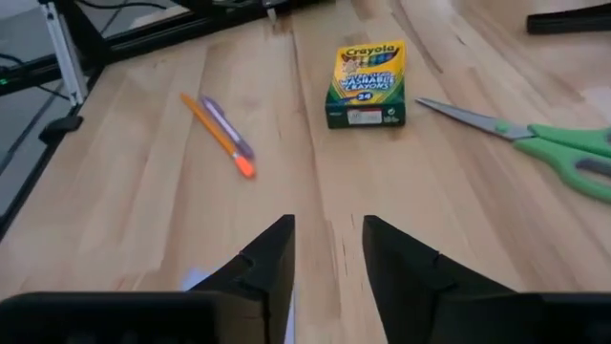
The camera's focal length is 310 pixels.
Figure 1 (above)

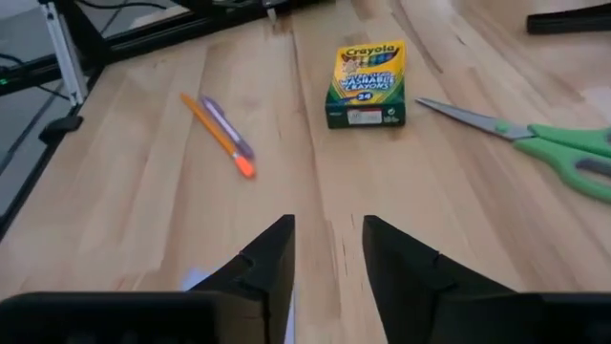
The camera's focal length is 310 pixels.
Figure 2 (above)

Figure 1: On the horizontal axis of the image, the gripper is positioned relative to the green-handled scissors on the left.
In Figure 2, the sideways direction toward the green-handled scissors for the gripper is right.
